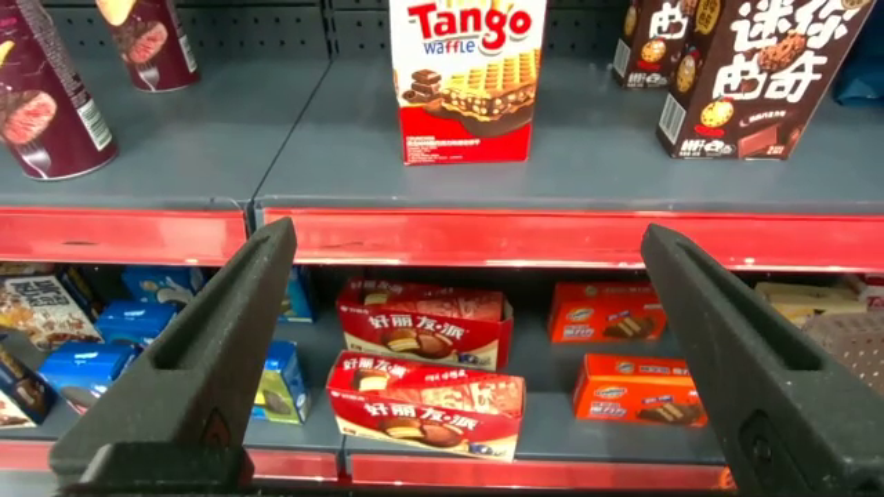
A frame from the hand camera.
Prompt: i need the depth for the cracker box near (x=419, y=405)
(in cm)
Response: 55 cm, roughly.

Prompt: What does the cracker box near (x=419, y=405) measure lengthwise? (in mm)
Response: I'd put the cracker box near (x=419, y=405) at 241 mm.

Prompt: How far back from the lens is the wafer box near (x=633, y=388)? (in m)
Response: Somewhere near 0.59 m.

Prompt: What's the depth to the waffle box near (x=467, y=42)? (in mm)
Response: Somewhere near 320 mm.

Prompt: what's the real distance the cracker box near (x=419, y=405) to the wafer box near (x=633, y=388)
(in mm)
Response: Around 281 mm, point to point.

